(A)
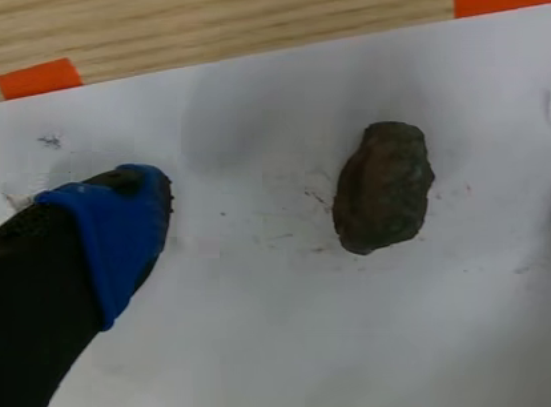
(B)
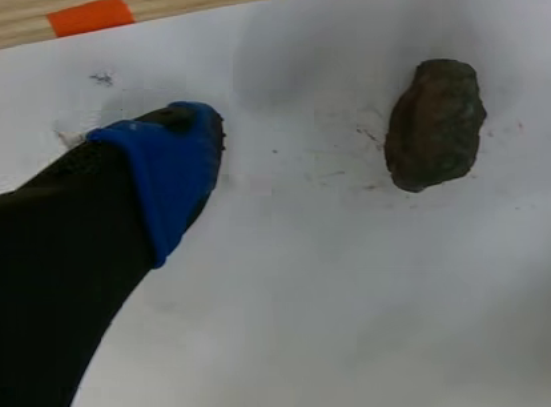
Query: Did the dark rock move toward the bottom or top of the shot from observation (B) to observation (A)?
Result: bottom
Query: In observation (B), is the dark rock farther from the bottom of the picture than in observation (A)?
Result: yes
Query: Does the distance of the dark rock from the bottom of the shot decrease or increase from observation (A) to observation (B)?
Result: increase
